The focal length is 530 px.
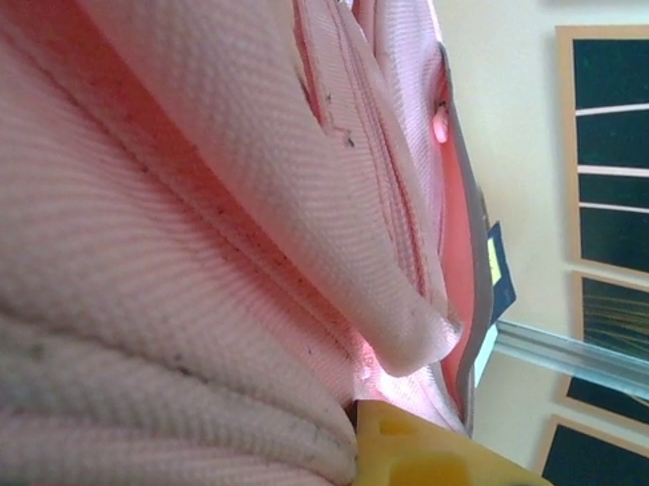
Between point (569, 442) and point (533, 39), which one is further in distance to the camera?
point (569, 442)

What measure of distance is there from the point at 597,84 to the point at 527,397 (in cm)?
57.3

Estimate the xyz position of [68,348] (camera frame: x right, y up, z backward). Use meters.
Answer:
(-0.022, -0.009, -0.045)

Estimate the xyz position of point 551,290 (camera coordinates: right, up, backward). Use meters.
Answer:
(0.299, -0.063, -0.696)

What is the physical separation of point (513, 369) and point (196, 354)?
87.7cm

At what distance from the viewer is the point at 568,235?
56.8 cm

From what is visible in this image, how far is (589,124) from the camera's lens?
1.386 ft

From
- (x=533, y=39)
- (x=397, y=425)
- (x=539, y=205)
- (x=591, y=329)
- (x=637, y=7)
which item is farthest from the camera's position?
(x=591, y=329)

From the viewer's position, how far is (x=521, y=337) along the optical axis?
2.779 ft

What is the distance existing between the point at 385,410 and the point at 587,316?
0.723 metres

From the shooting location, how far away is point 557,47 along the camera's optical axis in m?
0.373

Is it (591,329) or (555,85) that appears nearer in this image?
(555,85)

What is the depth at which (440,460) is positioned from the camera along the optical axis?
0.235 ft

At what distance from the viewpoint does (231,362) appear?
5.6cm

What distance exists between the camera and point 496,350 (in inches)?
34.37

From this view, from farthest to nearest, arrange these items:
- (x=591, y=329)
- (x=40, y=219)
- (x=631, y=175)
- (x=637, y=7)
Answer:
1. (x=591, y=329)
2. (x=631, y=175)
3. (x=637, y=7)
4. (x=40, y=219)

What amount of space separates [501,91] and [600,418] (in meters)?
0.570

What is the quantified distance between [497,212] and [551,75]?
214 millimetres

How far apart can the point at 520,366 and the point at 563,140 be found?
1.645 feet

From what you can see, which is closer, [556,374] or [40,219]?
[40,219]

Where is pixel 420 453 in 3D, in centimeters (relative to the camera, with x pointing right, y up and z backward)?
(1.3, -2.9, -7.3)

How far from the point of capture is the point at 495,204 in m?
0.579

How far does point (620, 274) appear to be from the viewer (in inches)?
23.23
